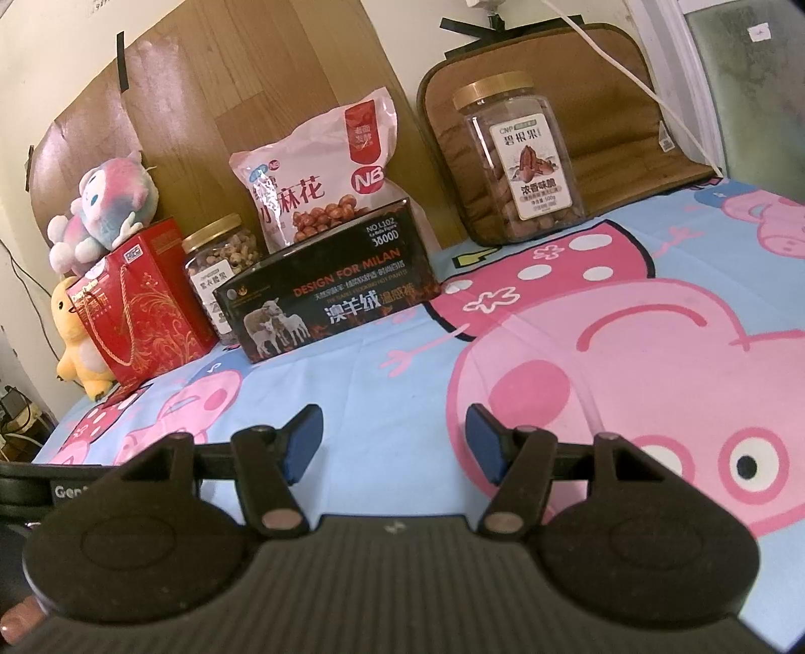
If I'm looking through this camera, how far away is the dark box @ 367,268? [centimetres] It's 31.1 centimetres away.
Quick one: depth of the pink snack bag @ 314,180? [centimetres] The camera is 42.5 centimetres from the pink snack bag @ 314,180.
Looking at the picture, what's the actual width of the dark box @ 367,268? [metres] Just about 0.086 metres.
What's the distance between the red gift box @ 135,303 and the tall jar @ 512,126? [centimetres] Around 50.6 centimetres, point to point.
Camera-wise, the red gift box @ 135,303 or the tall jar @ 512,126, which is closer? The tall jar, I think.
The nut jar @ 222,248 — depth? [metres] About 0.420 metres.
